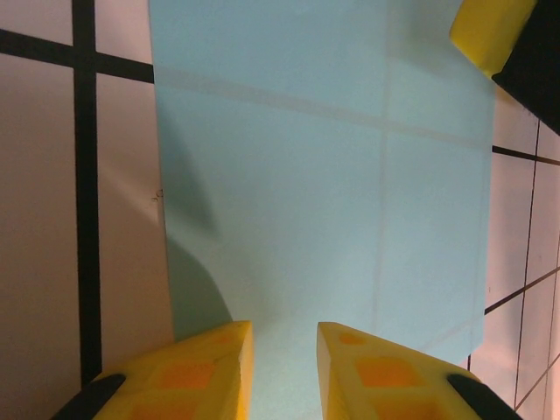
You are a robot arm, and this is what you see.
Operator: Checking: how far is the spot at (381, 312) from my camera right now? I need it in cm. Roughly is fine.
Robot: around 14 cm
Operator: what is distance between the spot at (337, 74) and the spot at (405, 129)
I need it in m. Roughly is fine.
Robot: around 0.04 m
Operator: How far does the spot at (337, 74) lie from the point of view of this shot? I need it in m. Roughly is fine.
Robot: around 0.11 m
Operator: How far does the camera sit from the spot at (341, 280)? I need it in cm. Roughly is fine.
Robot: around 12 cm
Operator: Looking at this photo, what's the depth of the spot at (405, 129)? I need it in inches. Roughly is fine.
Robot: around 5 in
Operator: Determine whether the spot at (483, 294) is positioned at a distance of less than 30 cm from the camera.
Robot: yep
